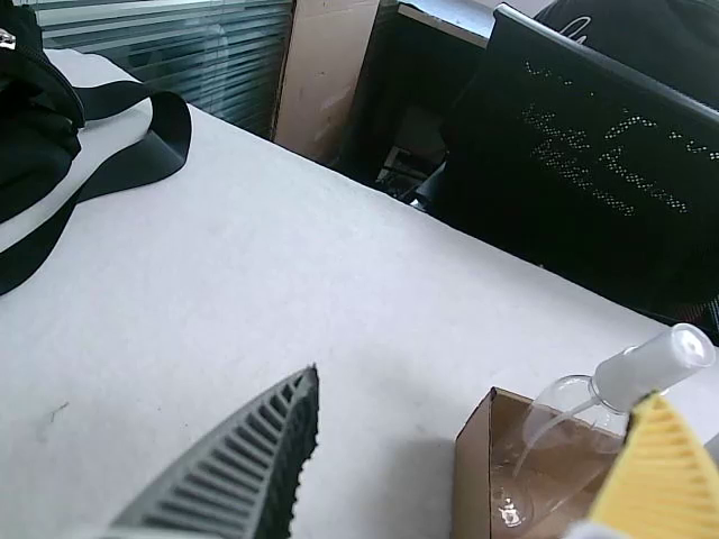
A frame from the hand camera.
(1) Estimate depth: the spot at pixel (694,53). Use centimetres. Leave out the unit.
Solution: 69.6
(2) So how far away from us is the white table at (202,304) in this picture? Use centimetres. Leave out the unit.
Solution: 35.2
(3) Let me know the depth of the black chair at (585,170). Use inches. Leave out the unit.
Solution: 22.5
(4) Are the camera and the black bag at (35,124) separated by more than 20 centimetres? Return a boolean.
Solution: True
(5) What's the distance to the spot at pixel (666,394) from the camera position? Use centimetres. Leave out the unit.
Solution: 42.2
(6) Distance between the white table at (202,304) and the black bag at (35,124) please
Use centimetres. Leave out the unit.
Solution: 20.1
